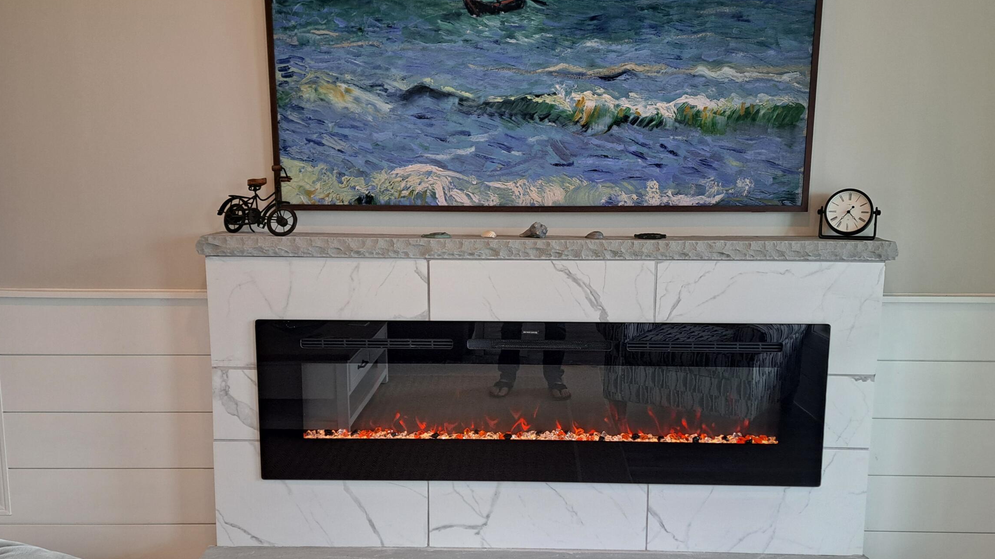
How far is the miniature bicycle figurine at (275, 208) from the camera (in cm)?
240.0
